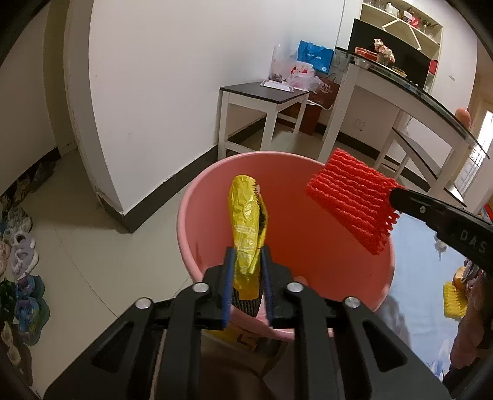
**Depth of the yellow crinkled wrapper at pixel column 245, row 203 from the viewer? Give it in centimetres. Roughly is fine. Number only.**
14

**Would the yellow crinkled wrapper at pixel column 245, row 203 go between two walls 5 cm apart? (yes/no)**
Yes.

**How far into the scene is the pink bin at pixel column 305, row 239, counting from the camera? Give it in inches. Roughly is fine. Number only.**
11

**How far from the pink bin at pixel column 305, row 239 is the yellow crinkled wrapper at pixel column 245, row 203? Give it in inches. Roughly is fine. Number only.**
7

